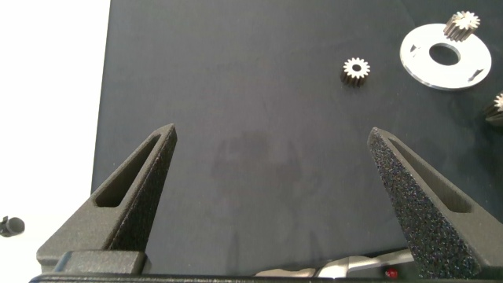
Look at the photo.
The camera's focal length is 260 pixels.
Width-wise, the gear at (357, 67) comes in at 0.041 m.
